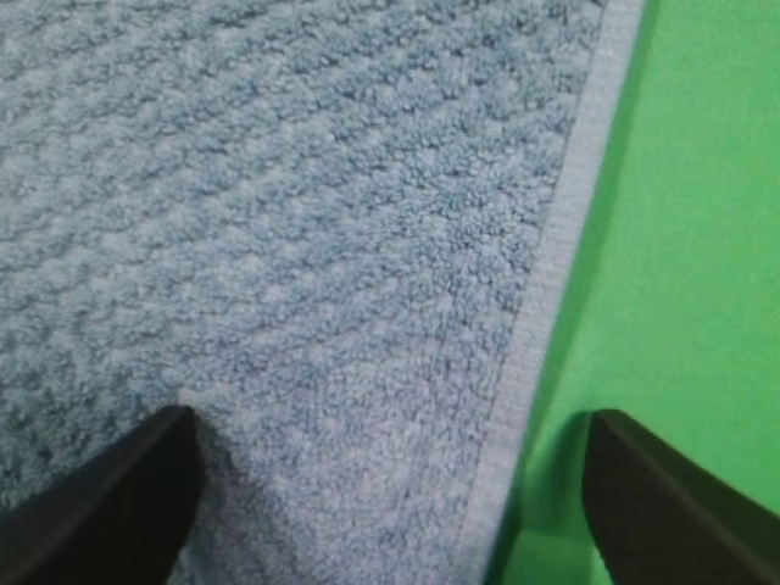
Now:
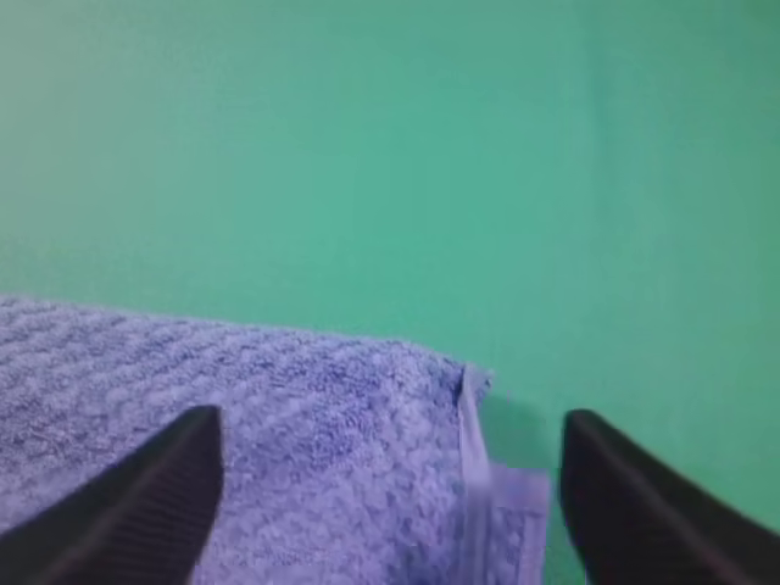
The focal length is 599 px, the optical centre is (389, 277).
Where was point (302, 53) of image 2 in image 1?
out of view
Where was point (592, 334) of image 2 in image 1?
out of view
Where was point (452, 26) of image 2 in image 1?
out of view
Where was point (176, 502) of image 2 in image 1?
on the gripper
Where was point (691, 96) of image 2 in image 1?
out of view
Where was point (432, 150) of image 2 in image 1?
out of view
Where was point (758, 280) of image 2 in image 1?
out of view
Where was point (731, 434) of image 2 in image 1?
out of view
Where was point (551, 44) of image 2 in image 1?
out of view
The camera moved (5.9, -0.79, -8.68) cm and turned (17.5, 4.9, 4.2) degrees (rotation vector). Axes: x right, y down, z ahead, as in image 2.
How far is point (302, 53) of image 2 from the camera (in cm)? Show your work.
Same point in image 1: out of view, so can't triangulate
Estimated depth: about 24.2 cm
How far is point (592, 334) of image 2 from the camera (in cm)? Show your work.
Same point in image 1: out of view, so can't triangulate
Estimated depth: about 21.8 cm
